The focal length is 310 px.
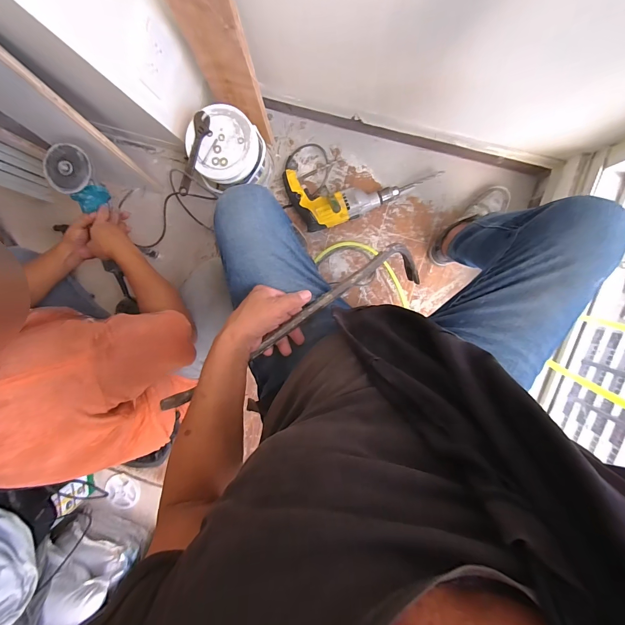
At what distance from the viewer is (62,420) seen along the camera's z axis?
376 mm

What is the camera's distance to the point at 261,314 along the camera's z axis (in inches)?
16.92

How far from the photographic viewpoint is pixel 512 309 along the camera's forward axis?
0.468 meters

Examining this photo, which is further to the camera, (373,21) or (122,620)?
(373,21)

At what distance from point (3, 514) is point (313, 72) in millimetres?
1308

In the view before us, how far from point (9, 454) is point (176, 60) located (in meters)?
0.827

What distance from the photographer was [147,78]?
25.95 inches

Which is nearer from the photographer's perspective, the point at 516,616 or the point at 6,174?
the point at 516,616

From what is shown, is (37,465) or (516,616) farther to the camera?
(37,465)

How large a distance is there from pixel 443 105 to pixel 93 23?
704mm

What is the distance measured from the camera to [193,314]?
2.169ft

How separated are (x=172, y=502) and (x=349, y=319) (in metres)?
0.308

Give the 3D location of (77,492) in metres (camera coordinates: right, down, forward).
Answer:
(-0.766, 0.585, 1.024)

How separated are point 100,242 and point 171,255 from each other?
0.384 metres

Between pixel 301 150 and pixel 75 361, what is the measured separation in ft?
2.698

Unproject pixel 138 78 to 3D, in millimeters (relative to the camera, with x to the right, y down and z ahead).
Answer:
(-353, -474, 636)

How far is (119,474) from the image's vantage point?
1096mm

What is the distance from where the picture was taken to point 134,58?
24.26 inches

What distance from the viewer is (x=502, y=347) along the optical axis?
0.466 meters

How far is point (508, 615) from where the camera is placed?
0.153 metres

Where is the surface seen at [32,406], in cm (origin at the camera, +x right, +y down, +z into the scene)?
(-30.8, 10.4, 34.6)

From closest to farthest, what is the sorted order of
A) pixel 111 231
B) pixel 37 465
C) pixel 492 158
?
1. pixel 37 465
2. pixel 111 231
3. pixel 492 158

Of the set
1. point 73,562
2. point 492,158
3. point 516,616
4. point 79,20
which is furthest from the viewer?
point 73,562
